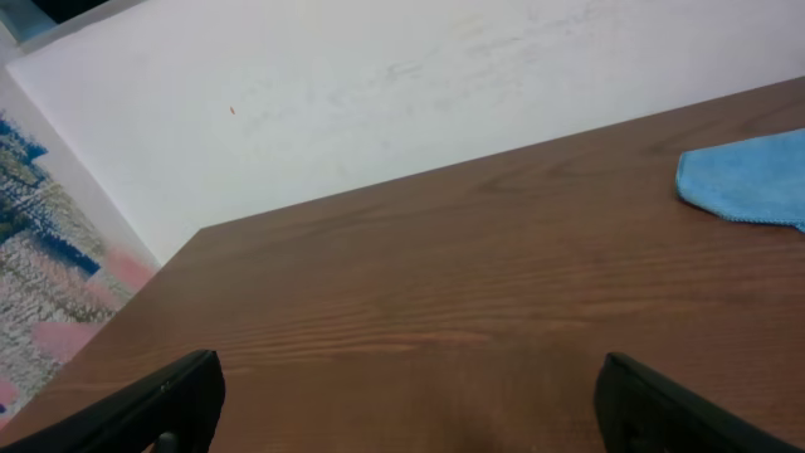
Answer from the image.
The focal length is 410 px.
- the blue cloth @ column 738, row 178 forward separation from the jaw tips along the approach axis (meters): 0.283
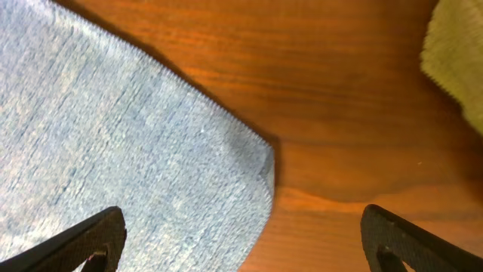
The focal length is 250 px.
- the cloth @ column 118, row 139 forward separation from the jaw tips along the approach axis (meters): 0.083
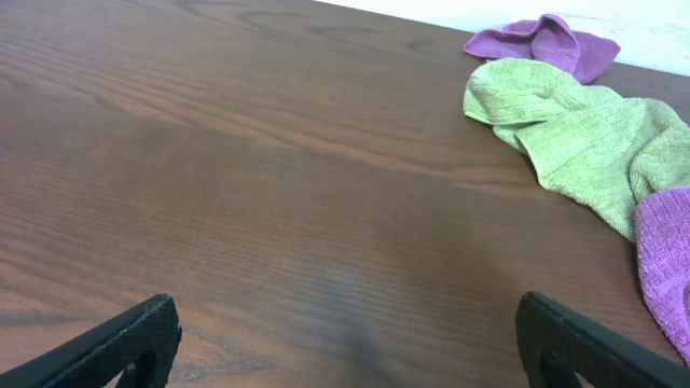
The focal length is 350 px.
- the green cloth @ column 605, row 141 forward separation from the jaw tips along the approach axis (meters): 0.234
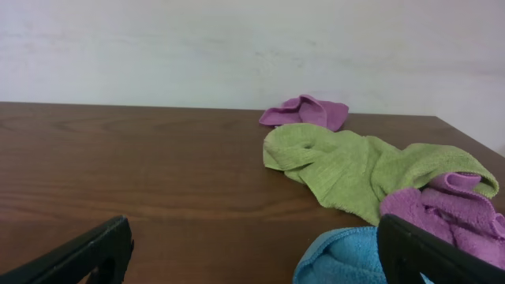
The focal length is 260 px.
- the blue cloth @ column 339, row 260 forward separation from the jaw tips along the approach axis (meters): 0.085
